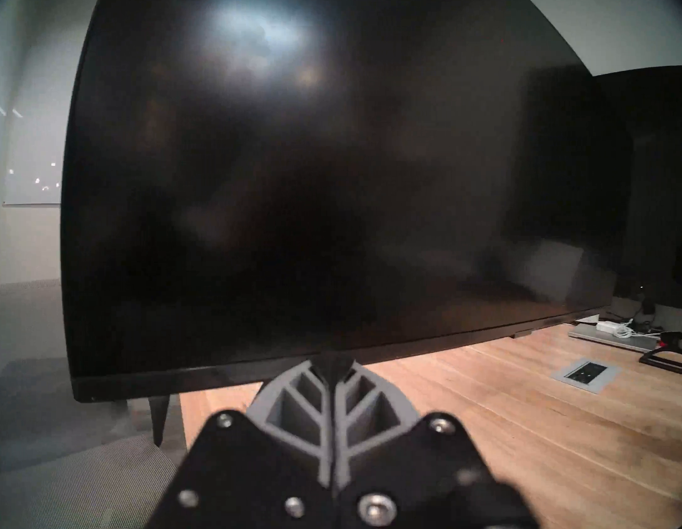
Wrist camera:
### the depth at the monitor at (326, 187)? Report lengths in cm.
17.0

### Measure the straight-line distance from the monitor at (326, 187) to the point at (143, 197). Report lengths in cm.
9.2

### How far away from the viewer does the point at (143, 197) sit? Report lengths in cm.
12.5

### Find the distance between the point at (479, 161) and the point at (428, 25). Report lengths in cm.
10.5

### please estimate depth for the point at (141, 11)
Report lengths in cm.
11.3

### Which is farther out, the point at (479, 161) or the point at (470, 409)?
point at (470, 409)

